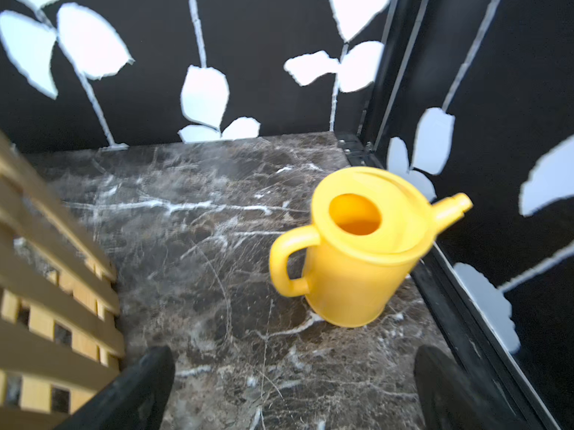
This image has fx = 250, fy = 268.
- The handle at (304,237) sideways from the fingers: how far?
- right 10 millimetres
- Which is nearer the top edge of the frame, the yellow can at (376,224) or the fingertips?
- the yellow can at (376,224)
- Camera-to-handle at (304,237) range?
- 193 millimetres
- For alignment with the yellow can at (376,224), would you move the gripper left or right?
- right
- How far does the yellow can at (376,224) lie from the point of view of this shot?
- 198 millimetres
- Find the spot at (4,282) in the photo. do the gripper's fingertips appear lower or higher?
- lower
